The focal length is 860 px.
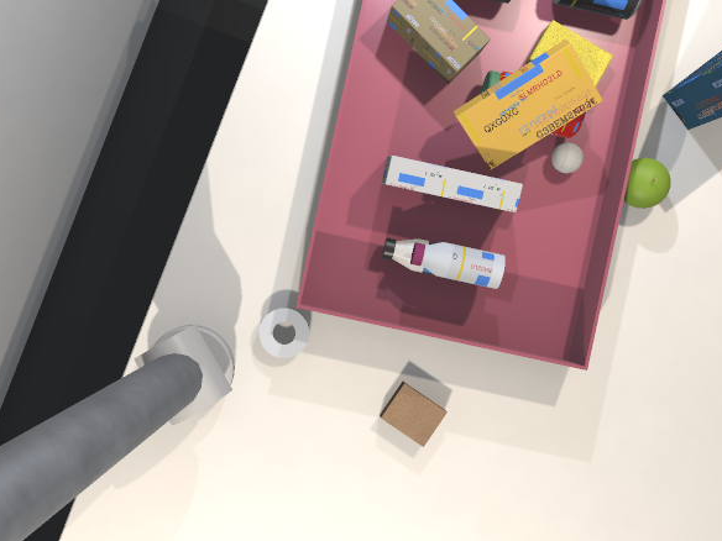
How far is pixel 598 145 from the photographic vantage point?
4.085ft

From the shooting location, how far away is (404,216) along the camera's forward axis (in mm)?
1227

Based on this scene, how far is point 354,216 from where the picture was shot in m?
1.222

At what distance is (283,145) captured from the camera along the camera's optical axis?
4.000 ft

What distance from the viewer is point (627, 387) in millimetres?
1248

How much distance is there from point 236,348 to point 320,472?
0.696ft

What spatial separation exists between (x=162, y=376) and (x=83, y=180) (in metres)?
1.026

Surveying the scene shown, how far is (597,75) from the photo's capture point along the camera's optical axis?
1.218m

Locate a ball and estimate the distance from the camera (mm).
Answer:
(568, 157), 1200 mm

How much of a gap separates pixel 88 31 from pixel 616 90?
3.054ft

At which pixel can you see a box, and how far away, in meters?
[437,29], 1.157 meters

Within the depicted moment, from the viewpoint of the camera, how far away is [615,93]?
1247 mm

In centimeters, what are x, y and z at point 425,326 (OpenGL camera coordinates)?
(9.2, -8.0, -122.7)

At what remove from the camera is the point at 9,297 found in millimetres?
1666

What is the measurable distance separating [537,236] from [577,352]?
6.80 inches

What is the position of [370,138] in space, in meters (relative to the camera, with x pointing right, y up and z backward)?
(0.013, 0.187, -1.224)
